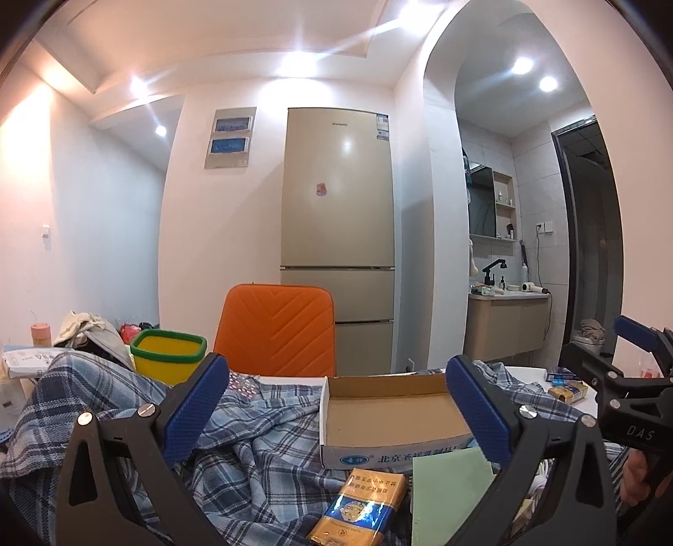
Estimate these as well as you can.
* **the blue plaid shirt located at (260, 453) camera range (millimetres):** 238
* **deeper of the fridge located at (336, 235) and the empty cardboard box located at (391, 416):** fridge
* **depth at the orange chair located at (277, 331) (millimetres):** 708
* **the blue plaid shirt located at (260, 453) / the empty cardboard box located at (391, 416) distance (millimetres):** 204
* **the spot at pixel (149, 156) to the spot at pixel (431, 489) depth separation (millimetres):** 2236
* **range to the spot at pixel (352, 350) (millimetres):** 1152
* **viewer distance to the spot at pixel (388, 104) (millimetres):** 1647
